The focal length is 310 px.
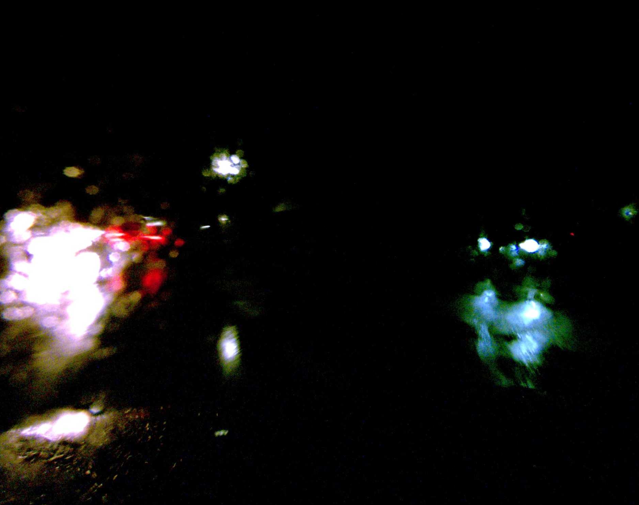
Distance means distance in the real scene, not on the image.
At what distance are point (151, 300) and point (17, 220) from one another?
58375mm

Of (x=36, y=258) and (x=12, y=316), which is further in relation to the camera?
(x=36, y=258)

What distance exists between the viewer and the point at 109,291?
928 centimetres

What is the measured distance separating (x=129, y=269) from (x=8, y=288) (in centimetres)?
651

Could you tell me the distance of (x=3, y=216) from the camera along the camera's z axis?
50.4 metres

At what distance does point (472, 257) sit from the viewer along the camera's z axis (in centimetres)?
1397

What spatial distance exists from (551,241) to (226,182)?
171 ft

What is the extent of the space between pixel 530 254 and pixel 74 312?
38.0 ft

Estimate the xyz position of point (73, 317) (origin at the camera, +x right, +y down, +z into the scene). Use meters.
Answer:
(-4.39, 1.16, 6.69)

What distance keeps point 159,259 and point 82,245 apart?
6.69 meters

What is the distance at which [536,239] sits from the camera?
9.16m

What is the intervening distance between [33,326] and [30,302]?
2.75m

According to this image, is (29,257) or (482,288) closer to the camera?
(482,288)

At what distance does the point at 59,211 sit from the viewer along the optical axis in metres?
72.4

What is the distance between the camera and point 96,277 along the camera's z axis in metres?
12.0

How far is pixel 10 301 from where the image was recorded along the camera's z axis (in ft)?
27.5

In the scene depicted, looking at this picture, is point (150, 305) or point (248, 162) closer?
point (150, 305)

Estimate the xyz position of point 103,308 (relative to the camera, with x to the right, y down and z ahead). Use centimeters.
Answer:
(-439, 113, 751)

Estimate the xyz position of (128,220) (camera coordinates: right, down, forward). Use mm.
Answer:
(-20830, -3845, 39062)

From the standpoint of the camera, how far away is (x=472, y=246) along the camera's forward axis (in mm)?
18474

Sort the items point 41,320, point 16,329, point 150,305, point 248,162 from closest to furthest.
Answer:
point 16,329 < point 41,320 < point 150,305 < point 248,162

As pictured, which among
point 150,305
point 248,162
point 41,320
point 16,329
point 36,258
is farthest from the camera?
point 248,162

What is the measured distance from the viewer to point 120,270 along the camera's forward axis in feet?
54.9
